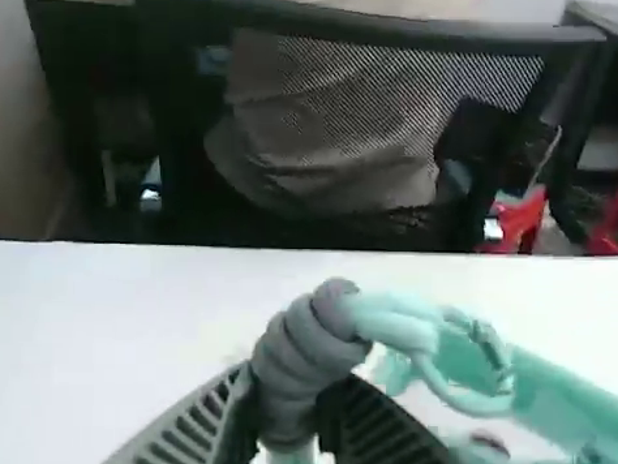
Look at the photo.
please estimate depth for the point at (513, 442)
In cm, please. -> 32.8 cm
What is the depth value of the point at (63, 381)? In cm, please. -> 35.5 cm
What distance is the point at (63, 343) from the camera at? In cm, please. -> 38.3 cm
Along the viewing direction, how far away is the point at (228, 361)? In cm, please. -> 37.4 cm
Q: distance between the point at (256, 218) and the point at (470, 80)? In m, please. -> 0.330 m
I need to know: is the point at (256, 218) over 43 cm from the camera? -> yes
